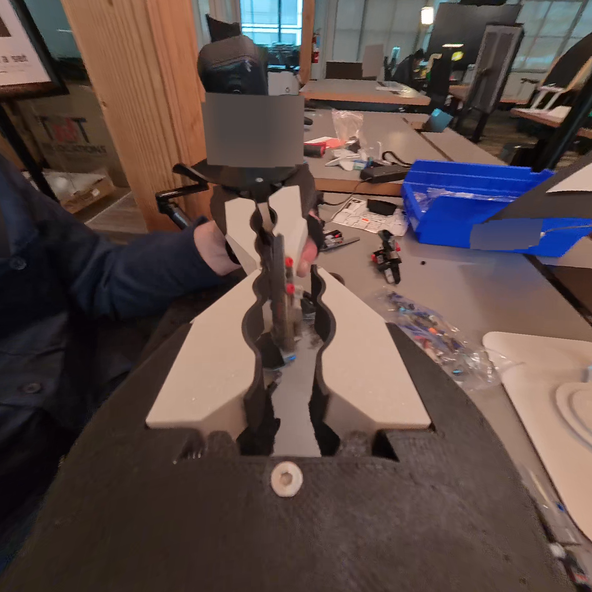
1. Please tell me the depth of the blue bin at <470, 204> as seen from the camera.
(A) 27.3 inches (B) 40.5 inches (C) 18.4 inches (D) 12.4 inches
(C) 18.4 inches
2. Please tell me the depth of the spot at <284, 294> as seen from the camera.
(A) 2.8 inches (B) 6.2 inches
(B) 6.2 inches
3. Please tell me the depth of the spot at <566, 88> as seen from the camera.
(A) 83.9 inches (B) 141.8 inches
(A) 83.9 inches
4. Please tell me the depth of the small sub-assembly at <388, 256> as seen from the camera.
(A) 27.6 inches (B) 42.6 inches (C) 17.9 inches
(C) 17.9 inches
5. Please tell me the depth of the spot at <419, 323> as seen from the camera.
(A) 14.1 inches (B) 4.5 inches (C) 7.9 inches (D) 2.5 inches
(A) 14.1 inches
6. Please tell me the depth of the grey lego beam at <280, 304> as seen from the camera.
(A) 11.3 inches (B) 6.2 inches
(B) 6.2 inches
7. Of the two, the spot at <493, 6> and the spot at <107, 31>, which is closest to the camera?
(A) the spot at <493, 6> (B) the spot at <107, 31>
(B) the spot at <107, 31>
